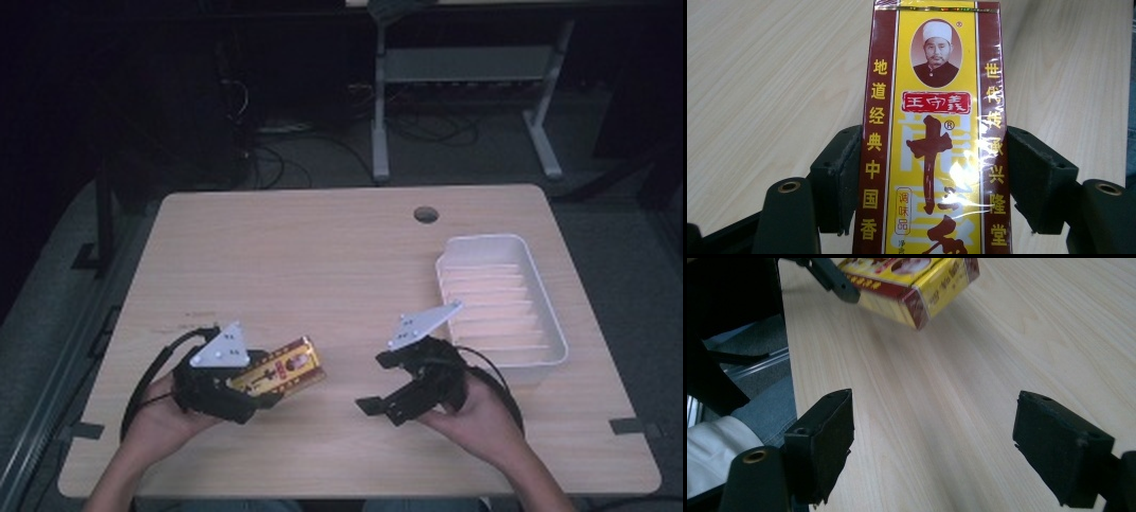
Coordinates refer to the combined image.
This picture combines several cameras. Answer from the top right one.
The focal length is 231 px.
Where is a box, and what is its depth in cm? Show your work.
Location: (933, 106)
Edge pixels: (863, 127), (1006, 127)
Size in pixels = 1006 − 863 = 143 px
Physical size ≈ 5.2 cm
Distance from the camera = focal length × physical size ÷ size in pixels = 231 × 5.2 ÷ 143 = 8.4 cm
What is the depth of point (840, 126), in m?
0.20
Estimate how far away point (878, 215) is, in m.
0.07
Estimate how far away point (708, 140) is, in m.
0.20
